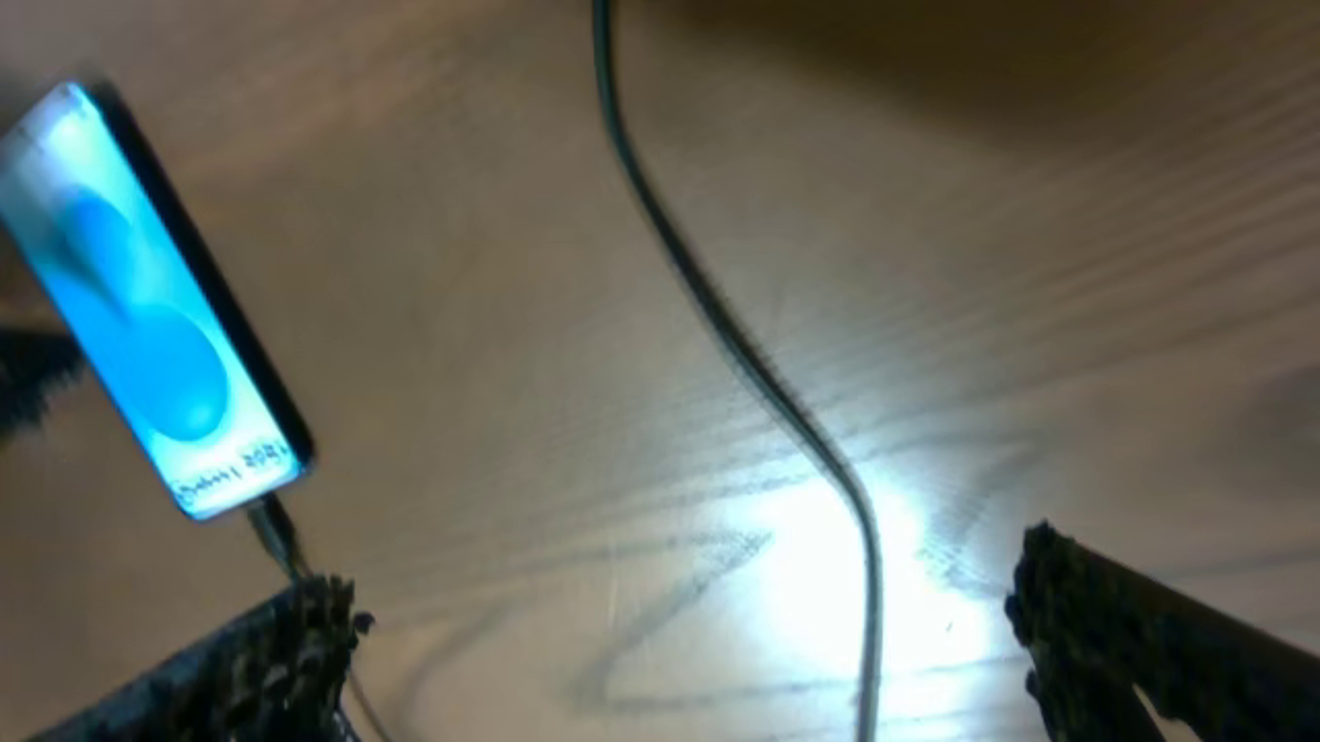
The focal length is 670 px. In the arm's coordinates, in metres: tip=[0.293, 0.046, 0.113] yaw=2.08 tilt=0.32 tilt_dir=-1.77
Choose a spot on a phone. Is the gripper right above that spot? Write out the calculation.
Phone: pixel (104, 229)
Going straight down, the gripper lands at: (752, 394)
Offset right in the image ≈ -0.243 m
Offset up in the image ≈ 0.051 m
Image right, in the arm's axes = (cos(yaw), sin(yaw)) = (cos(2.08), sin(2.08)) = (-0.487, 0.873)
Image up, in the arm's axes = (-sin(yaw), cos(yaw)) = (-0.873, -0.487)
Move = offset right · image right + offset up · image up = -0.243 · (-0.487, 0.873) + 0.051 · (-0.873, -0.487) = (0.074, -0.237) m
Target = tip + move = (0.293, 0.046) + (0.074, -0.237) = (0.367, -0.191) m
Length of the move = √(0.074² + (-0.237)²) = 0.248 m
Lined up (within 0.02 m)? 0.248 ≥ 0.02, so no
